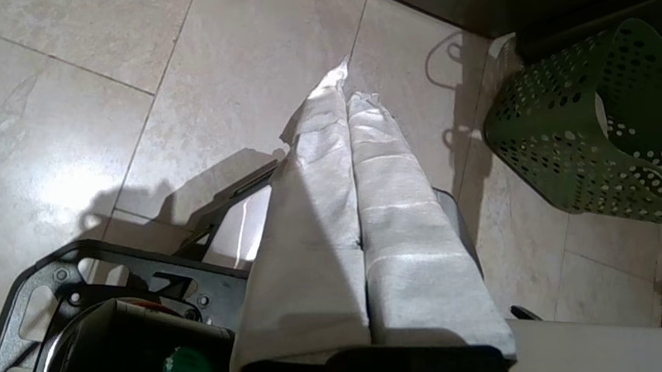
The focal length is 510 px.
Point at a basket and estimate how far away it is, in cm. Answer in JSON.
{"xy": [629, 97], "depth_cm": 111.9}
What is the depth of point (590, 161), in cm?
95.4
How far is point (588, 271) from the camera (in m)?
1.249
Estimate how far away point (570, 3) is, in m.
1.015
